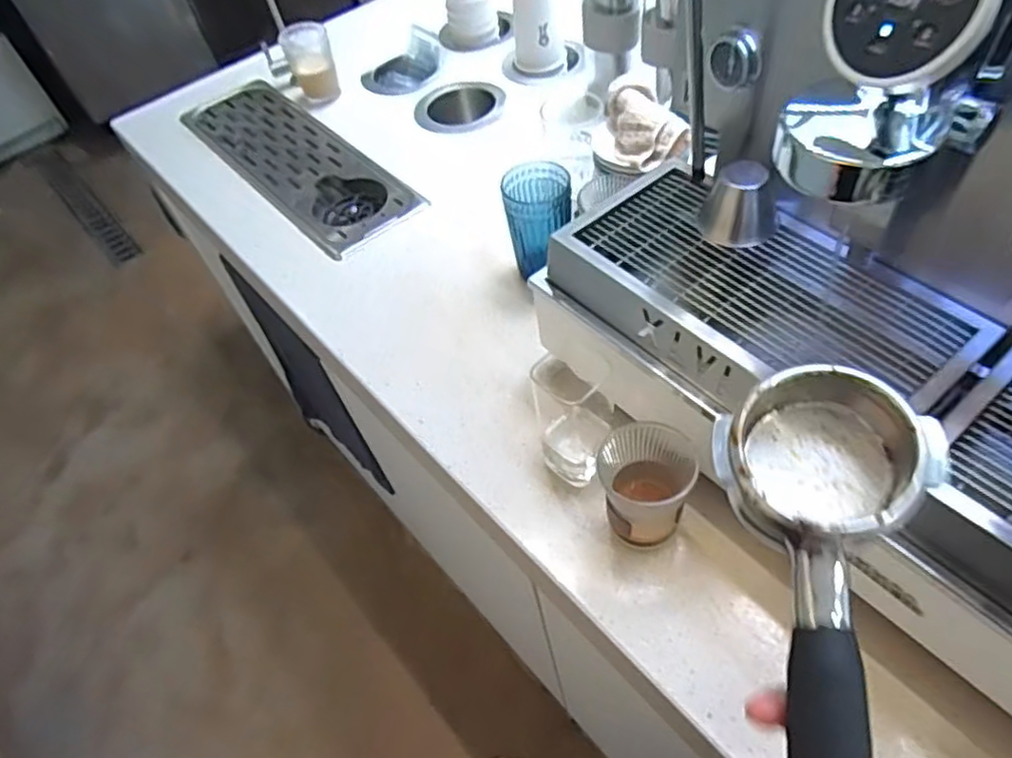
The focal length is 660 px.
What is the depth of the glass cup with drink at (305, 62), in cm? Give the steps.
Opposite edges: (297, 22), (324, 103)
True size: about 13.9 cm
Size in the image = sqrt((324 - 297)^2 + (103 - 22)^2) = 85 px
Distance = focal length * true size / size in the image = 660 * 13.9 / 85 = 107.9 cm
